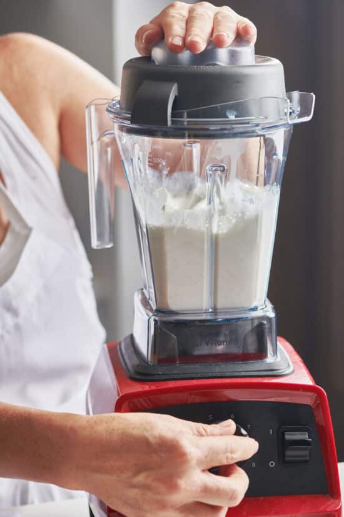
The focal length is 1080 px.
<question>Which is the more distant of the blender jar handle and the gray blender lid?</question>
<answer>blender jar handle</answer>
<question>Between the gray blender lid at x=197, y=83 and the black control panel at x=274, y=440, how far is it? [m] Round it. Leave out the unit.</question>
<answer>0.34</answer>
<question>Is the breadth of the blender jar handle smaller than 0.017 m?</question>
<answer>no</answer>
<question>Find the depth of the black control panel. [m] Round it. Leave out the unit.</question>
<answer>1.02</answer>
<question>Can u tell how long the gray blender lid is
[m] Round it. Leave out the unit.</question>
<answer>0.16</answer>
<question>please estimate depth for the blender pitcher
[m] Round it. Leave out the unit.</question>
<answer>1.05</answer>
